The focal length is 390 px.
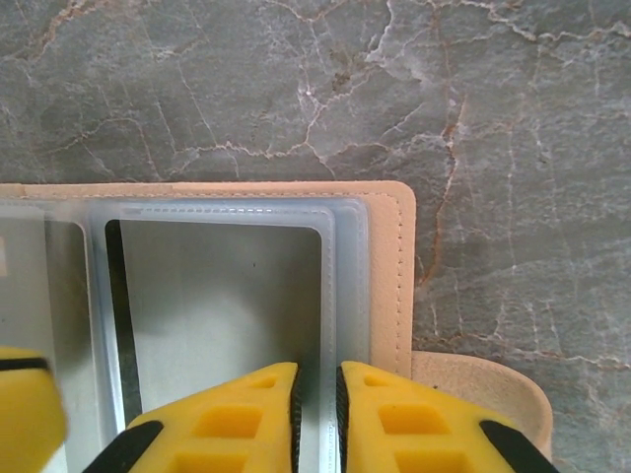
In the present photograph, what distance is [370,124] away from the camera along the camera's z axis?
8.7cm

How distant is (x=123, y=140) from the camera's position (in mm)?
98

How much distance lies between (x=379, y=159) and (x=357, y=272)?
0.087 ft

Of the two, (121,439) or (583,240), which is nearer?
(121,439)

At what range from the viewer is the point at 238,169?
0.094 meters

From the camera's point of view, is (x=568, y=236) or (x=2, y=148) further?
(x=2, y=148)

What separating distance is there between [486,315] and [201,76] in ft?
0.290

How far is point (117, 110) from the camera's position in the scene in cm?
9.7

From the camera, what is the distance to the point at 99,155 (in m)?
0.100

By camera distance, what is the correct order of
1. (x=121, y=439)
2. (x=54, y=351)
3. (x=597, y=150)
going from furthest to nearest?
1. (x=54, y=351)
2. (x=597, y=150)
3. (x=121, y=439)

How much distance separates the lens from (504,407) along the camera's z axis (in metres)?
0.093

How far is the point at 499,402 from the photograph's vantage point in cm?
9.3

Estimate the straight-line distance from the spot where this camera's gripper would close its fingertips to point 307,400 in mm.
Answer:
7

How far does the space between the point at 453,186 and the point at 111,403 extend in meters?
0.104

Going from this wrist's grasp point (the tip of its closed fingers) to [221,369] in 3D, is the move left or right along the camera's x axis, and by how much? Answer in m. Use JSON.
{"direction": "left", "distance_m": 0.025}

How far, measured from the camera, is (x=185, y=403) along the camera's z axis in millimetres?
69

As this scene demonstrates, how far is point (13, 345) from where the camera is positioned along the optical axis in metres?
0.105

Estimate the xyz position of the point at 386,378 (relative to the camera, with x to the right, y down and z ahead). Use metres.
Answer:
(0.014, 0.030, 0.079)

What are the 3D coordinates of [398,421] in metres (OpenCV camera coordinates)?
(0.015, 0.034, 0.070)

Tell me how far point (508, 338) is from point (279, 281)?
56 millimetres

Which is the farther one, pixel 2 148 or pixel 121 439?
pixel 2 148

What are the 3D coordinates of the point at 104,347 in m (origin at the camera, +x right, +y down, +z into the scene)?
(-0.057, 0.030, 0.101)

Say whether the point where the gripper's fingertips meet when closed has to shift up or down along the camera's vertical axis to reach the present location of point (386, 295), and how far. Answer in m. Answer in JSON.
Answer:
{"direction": "up", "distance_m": 0.021}

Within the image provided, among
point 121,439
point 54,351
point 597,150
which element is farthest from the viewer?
point 54,351

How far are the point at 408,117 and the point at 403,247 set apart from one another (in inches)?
1.15

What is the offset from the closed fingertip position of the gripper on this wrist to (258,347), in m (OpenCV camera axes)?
(-0.015, -0.007, 0.001)

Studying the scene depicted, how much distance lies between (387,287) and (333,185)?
0.089 feet
